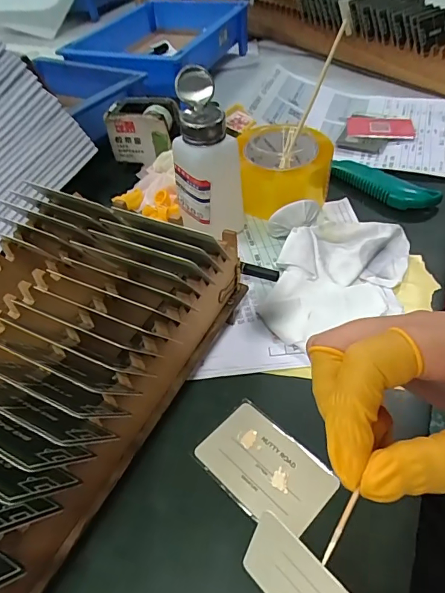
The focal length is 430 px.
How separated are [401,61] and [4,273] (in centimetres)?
64.8

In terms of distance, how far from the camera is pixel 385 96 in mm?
624

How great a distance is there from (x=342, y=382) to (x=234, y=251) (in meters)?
0.195

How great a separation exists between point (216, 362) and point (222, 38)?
568 mm

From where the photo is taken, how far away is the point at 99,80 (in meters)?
0.598

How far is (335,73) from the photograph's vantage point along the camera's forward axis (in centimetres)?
67.9

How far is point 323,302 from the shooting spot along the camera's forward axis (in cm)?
36.7

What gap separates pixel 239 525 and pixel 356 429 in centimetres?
14.4

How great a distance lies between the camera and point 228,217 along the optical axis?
444mm

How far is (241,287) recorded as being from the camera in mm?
367

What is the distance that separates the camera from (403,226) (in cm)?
44.0

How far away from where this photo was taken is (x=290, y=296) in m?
0.371

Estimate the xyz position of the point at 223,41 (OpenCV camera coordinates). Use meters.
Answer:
(0.001, -0.408, 0.682)

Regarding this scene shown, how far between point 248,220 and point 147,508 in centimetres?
29.8

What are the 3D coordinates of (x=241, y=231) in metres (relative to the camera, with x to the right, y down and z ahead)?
(0.020, -0.070, 0.458)

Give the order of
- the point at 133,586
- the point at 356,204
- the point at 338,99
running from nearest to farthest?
the point at 133,586
the point at 356,204
the point at 338,99

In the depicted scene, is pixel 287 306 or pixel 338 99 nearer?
pixel 287 306

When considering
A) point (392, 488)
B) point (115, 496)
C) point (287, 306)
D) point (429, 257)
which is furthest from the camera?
point (429, 257)

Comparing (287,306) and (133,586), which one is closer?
(133,586)

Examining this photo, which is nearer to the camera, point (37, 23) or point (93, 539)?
point (93, 539)

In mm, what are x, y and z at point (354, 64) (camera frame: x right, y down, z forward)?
(214, -376, 690)

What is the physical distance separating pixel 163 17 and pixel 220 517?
0.845m

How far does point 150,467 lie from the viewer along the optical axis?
0.937 ft
